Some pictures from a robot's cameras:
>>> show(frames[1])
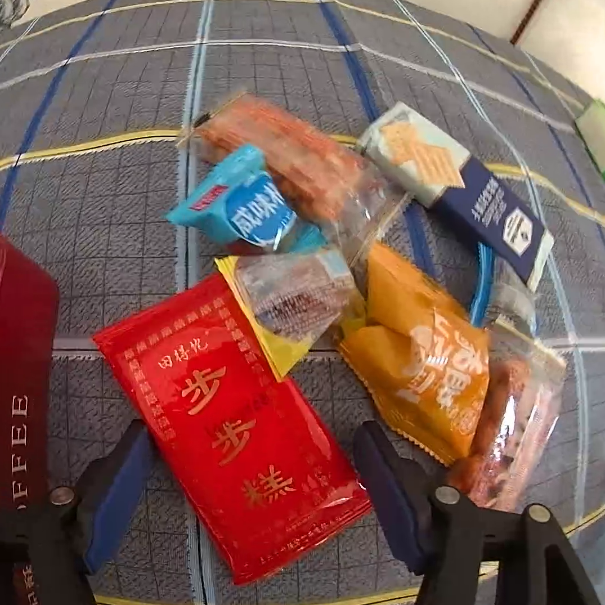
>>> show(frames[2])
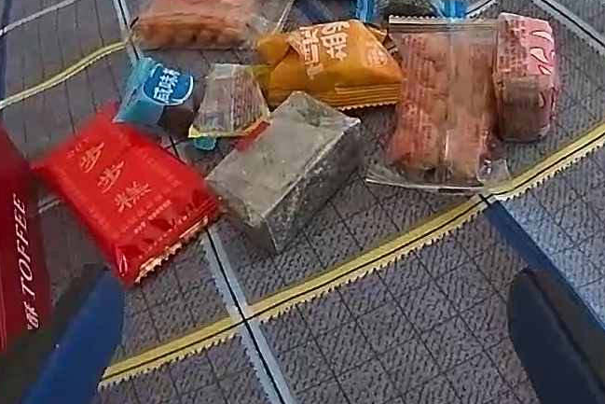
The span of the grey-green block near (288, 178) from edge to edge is 1.5 inches.
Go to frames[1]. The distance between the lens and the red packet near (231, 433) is 4.3 inches.
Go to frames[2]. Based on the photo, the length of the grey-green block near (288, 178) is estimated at 2.5 inches.
